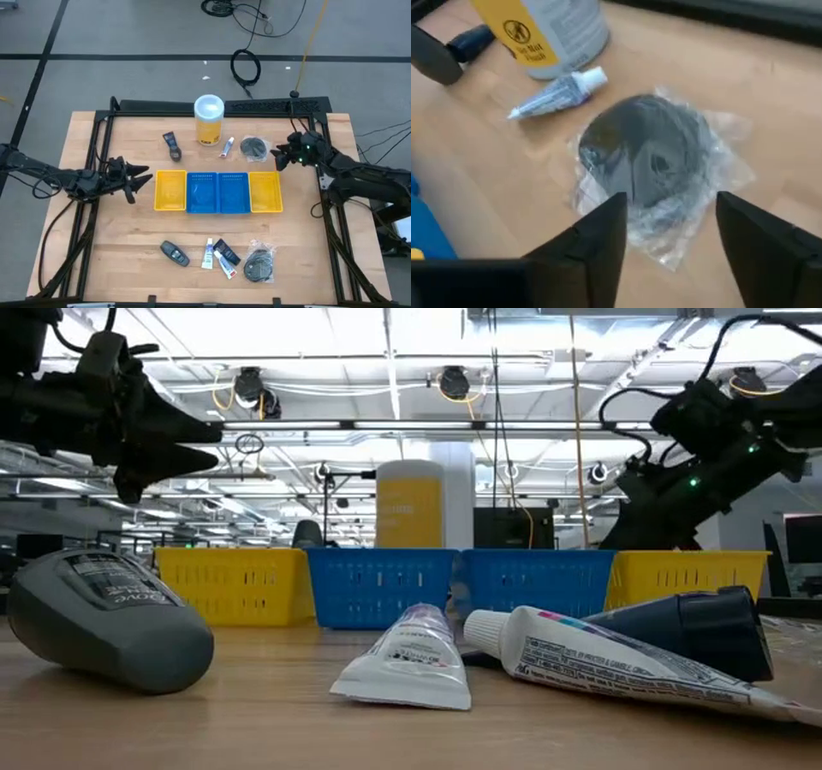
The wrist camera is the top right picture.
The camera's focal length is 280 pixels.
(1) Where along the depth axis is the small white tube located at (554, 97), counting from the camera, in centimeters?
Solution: 24.9 cm
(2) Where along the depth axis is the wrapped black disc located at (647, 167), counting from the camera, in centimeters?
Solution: 18.6 cm
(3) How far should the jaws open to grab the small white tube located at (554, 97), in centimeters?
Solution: 2.6 cm
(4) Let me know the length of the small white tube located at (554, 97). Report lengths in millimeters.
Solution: 91 mm
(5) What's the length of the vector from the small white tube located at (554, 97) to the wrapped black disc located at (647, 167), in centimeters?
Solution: 12.1 cm
